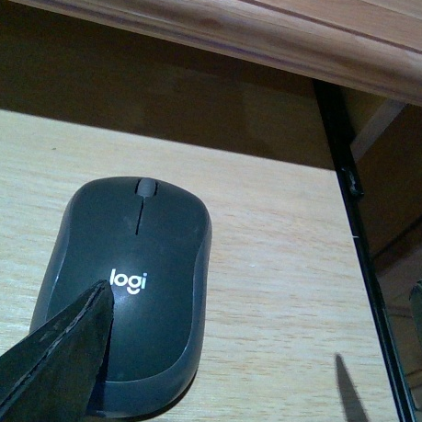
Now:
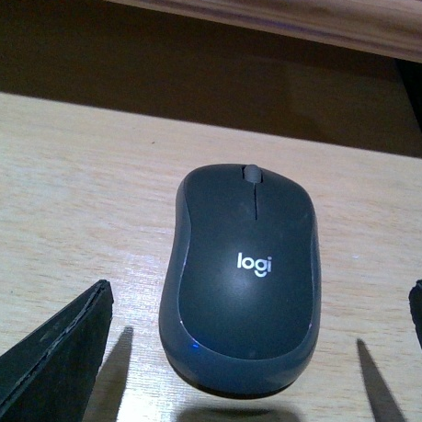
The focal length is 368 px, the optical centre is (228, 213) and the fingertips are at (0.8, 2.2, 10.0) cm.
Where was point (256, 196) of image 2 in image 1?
[142, 211]
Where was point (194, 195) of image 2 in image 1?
[78, 209]
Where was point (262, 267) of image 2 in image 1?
[136, 283]
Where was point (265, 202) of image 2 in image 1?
[150, 217]
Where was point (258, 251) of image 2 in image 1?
[134, 267]
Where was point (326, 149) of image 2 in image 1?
[235, 159]
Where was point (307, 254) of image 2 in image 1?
[189, 269]
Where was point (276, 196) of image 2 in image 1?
[164, 210]
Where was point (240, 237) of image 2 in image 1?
[116, 253]
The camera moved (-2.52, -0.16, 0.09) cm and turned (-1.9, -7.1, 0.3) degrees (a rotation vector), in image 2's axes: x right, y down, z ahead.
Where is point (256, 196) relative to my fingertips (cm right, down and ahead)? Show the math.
Same point in image 1: (142, 211)
Lens distortion: small
Corrected for the turn = (142, 211) rotated by (1.9, 7.1, -0.3) degrees = (189, 199)
Disparity in x = 189 - 256 = -67 px
Pixels from centre = 189 - 228 = -39 px
Depth = (focal length · move right - pixels from centre · move ahead) / disparity = (368 · (-2.52) - (-39) · 0.09) / (-67) = (-927.36 - (-3.51)) / (-67) = -923.85 / (-67) = 13.8 cm
Right of the camera = (x - centre x) · depth / focal length = (256 - 228) · 13.8 / 368 = 1.1 cm
Down from the camera = (y - centre y) · depth / focal length = (196 - 213) · 13.8 / 368 = -0.6 cm
Offset = (right, down, depth) - fingertips = (1.1, -0.6, 13.8) - (0.8, 2.2, 10.0) = (0.3, -2.8, 3.8) cm
Would closing now pinch that exact spot? no
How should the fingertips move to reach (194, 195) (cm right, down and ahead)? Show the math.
Same point in image 1: (78, 209)
Lens distortion: small
Corrected for the turn = (78, 209) rotated by (1.9, 7.1, -0.3) degrees = (129, 198)
Disparity in x = 129 - 194 = -65 px
Pixels from centre = 129 - 228 = -99 px
Depth = (focal length · move right - pixels from centre · move ahead) / disparity = (368 · (-2.52) - (-99) · 0.09) / (-65) = (-927.36 - (-8.91)) / (-65) = -918.45 / (-65) = 14.1 cm
Right of the camera = (x - centre x) · depth / focal length = (194 - 228) · 14.1 / 368 = -1.3 cm
Down from the camera = (y - centre y) · depth / focal length = (195 - 213) · 14.1 / 368 = -0.7 cm
Offset = (right, down, depth) - fingertips = (-1.3, -0.7, 14.1) - (0.8, 2.2, 10.0) = (-2.1, -2.9, 4.1) cm
Would closing now pinch that exact spot? no
